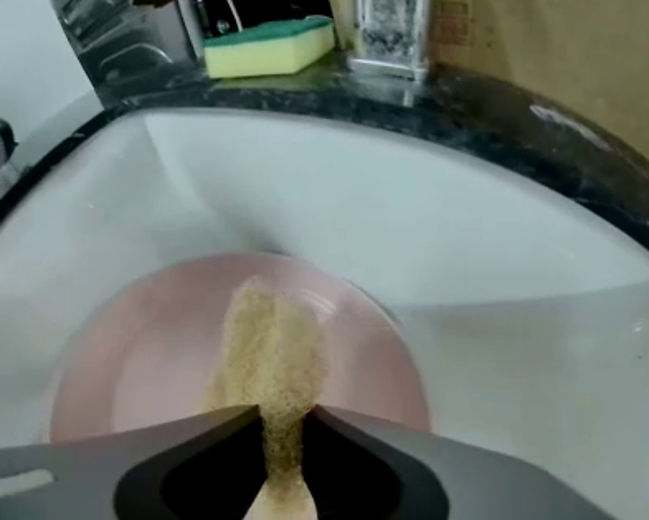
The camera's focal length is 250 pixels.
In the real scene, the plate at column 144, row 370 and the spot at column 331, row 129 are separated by 8 inches, point to point.
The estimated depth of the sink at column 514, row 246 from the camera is 5 inches.
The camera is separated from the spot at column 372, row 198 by 6 inches.
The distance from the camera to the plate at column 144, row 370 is 6 inches.
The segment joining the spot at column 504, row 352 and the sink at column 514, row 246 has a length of 3 inches.
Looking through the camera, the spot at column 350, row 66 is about 5 inches away.
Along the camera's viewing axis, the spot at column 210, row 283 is 8 inches out.
